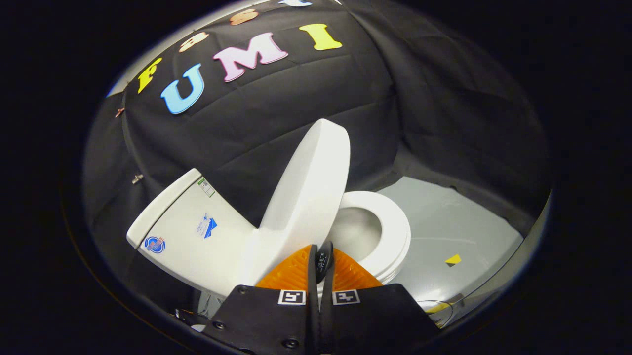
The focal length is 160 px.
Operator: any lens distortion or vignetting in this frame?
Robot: Yes, fisheye distortion with black edges
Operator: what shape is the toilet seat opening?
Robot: Rounded oval
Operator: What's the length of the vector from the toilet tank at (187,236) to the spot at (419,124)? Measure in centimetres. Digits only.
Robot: 105.0
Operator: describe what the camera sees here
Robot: A fisheye view of a white toilet in front of black fabric with colorful letters on it, with a gripper with orange fingers at the bottom of the frame.
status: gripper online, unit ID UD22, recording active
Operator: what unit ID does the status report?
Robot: The unit ID is UD22.
